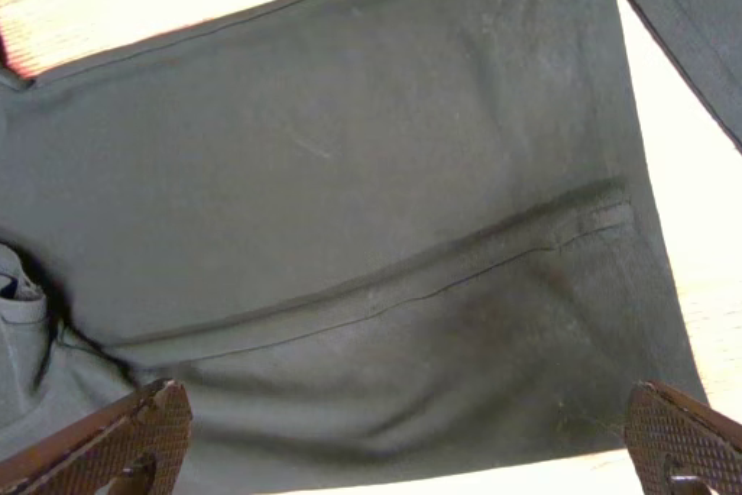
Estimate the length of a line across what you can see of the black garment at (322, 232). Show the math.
True size: about 41.7 cm
Opposite edges: (21, 253), (654, 209)
Size in the image = sqrt((654 - 21)^2 + (253 - 209)^2) = 635 px
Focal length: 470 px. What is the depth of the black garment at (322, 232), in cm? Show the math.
Distance from the camera = focal length * true size / size in the image = 470 * 41.7 / 635 = 30.9 cm
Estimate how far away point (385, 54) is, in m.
0.279
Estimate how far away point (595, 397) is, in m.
0.270
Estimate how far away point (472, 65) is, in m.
0.271
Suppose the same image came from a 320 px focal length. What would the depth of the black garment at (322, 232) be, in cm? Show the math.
Distance from the camera = focal length * true size / size in the image = 320 * 41.7 / 635 = 21.0 cm
